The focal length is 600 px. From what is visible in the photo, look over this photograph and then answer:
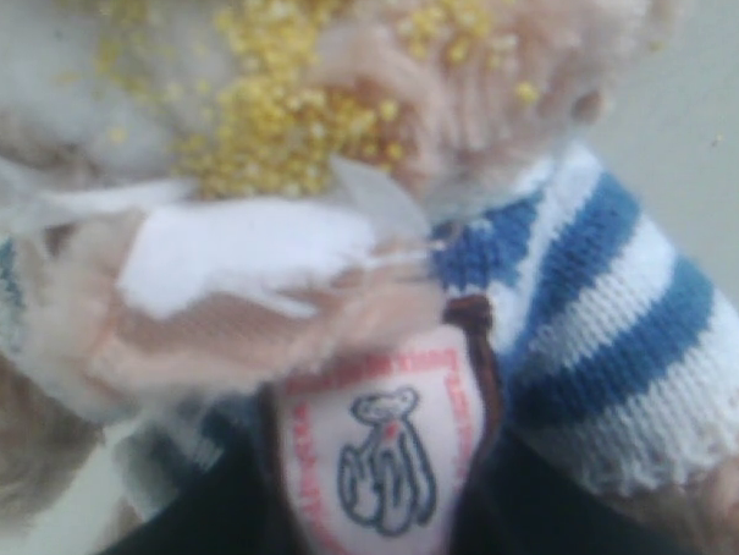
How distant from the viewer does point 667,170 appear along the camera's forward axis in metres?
0.208

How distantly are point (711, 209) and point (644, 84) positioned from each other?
5.2cm

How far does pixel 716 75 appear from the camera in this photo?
7.61 inches

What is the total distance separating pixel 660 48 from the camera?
0.625ft

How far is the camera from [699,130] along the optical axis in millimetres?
201

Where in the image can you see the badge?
(384, 465)

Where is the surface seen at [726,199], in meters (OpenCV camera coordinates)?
(0.124, -0.027, 0.212)

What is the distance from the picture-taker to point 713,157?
0.673ft

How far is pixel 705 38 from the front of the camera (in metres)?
0.189

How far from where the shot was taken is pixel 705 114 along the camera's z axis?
199 mm

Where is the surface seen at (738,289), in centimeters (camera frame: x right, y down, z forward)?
(13.6, 0.4, 22.6)

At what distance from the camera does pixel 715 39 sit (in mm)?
189
